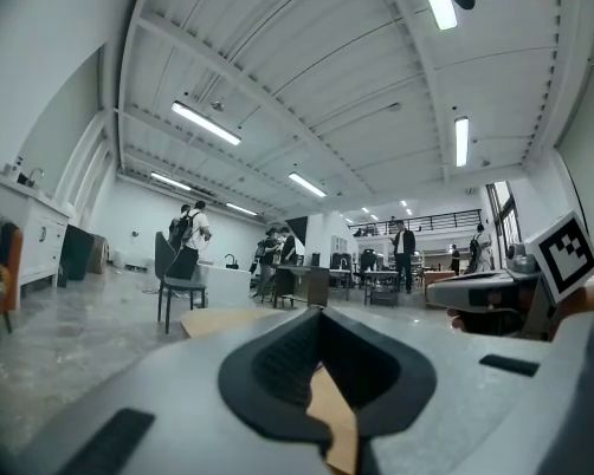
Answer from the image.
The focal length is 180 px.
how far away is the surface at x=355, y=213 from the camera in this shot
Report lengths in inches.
About 186.1 inches from the camera.
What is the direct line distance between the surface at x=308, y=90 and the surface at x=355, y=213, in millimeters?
They're about 3450 millimeters apart.
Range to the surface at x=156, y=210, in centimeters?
That's 408.4 centimeters.
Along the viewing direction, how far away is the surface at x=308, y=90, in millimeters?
1892 millimeters.
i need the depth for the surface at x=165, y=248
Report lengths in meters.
The camera is 1.329 meters from the surface at x=165, y=248.
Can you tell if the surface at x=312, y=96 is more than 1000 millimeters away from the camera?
Yes
